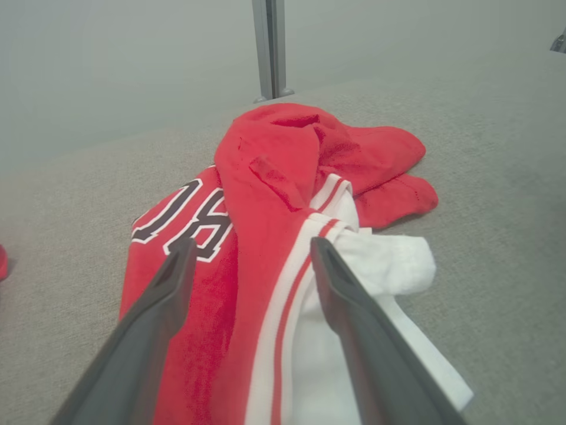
Q: What depth does the camera see point column 456, row 80 at in centimetres? Tell me briefly.
A: 41.7 cm.
Q: So is point column 453, row 343 further from the camera than 40 cm, would you say? True or false?
A: false
Q: What's the camera depth reading for point column 17, row 84 in centimetres? Tell me briefly.
A: Around 50.5 cm.
Q: Estimate the real-world distance between point column 453, row 343 and point column 550, row 122. Answer in centimetres. Tell me briefly.
A: Straight line: 30.2 cm.
Q: Distance of point column 17, row 84 relative to point column 283, row 154 in centimetres? Tell me briefly.
A: Around 63.1 cm, point to point.
